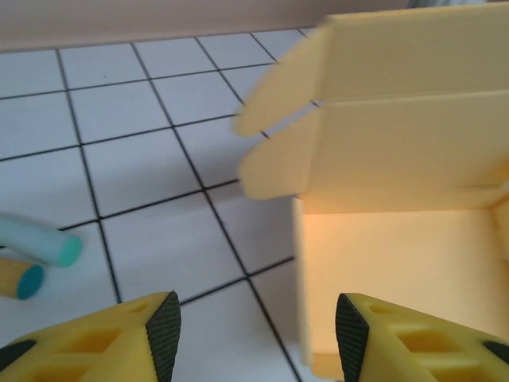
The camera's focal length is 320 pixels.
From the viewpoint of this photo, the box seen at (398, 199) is 21.2cm away.
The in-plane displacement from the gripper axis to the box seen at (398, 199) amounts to 9.6cm right and 2.6cm down.
